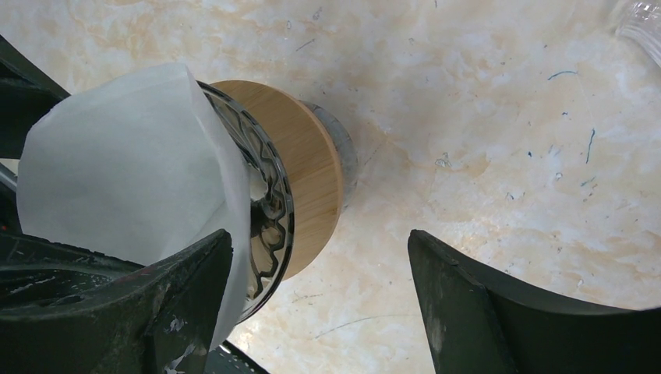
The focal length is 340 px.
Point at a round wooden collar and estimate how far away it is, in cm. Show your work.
Pixel: (290, 124)
Edges: (261, 84), (323, 248)
Apparent size = sqrt((323 - 261)^2 + (248 - 84)^2) = 175 px
Real size ≈ 9.4 cm
Distance = focal length * real size / apparent size = 340 * 9.4 / 175 = 18.3 cm
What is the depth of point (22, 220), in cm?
13.4
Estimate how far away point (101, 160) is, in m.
0.133
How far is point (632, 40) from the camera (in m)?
0.223
